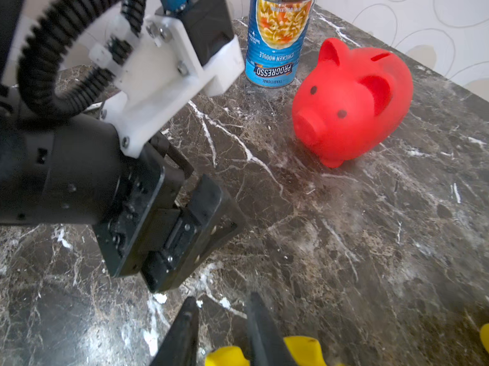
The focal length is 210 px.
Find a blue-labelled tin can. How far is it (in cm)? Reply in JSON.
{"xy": [278, 24], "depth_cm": 26.7}
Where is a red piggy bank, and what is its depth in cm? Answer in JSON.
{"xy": [353, 97], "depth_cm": 18.7}
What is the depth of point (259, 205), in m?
0.236
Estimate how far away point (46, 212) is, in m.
0.095
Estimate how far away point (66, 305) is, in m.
0.189
